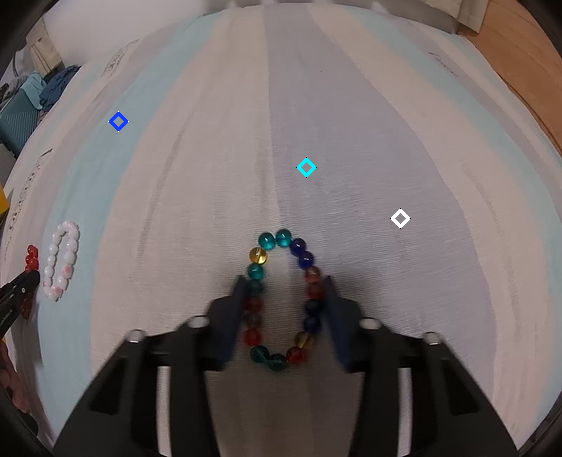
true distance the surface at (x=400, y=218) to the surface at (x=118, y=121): 35.7 cm
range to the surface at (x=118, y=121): 20.9 cm
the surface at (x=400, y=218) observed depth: 13.4 cm
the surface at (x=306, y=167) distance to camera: 15.3 cm
